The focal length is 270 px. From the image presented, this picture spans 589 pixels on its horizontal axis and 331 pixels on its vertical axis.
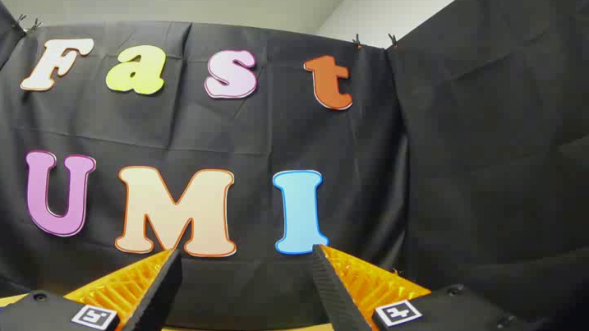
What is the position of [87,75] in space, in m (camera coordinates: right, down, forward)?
(-0.654, -0.308, 0.595)

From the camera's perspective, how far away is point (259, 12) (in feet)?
5.617

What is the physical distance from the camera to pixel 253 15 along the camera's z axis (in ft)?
5.679

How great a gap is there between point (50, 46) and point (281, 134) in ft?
3.064

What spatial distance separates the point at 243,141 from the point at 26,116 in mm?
740

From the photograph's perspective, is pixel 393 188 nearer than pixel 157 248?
No

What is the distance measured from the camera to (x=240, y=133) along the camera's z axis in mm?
755

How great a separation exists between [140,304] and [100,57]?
36.03 inches

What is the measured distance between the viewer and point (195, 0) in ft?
4.876

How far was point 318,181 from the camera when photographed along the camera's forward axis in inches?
31.39

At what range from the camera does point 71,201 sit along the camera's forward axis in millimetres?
524

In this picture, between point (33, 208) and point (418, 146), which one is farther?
point (418, 146)

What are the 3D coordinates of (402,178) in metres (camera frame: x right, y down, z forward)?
(0.413, 0.066, 0.937)

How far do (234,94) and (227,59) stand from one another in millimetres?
162

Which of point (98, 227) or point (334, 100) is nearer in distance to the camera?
point (98, 227)

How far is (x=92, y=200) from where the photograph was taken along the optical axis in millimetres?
553

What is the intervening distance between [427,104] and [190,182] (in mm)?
872

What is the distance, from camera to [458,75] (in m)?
0.746

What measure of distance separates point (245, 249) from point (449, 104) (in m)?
0.847

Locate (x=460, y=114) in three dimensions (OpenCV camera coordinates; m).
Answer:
(0.580, -0.168, 0.756)

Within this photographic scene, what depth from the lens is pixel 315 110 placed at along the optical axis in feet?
2.815
